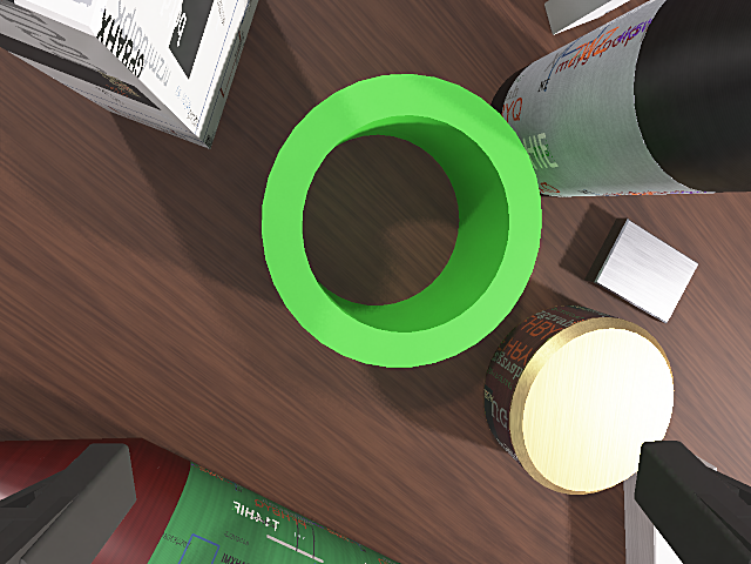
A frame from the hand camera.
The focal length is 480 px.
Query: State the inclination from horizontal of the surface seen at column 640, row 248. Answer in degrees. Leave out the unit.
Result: 0
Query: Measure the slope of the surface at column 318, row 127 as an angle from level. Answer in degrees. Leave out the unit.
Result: 0
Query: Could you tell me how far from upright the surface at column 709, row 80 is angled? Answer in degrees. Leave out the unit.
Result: 30
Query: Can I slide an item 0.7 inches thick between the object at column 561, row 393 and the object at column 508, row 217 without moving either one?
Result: Yes
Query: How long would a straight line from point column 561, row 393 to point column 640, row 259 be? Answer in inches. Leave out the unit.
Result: 3.3
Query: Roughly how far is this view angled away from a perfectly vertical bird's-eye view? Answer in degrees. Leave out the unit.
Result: 16
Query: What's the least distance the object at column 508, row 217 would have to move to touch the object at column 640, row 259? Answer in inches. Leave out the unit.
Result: 2.3
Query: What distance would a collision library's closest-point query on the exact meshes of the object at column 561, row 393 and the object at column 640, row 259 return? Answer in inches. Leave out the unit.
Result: 0.4
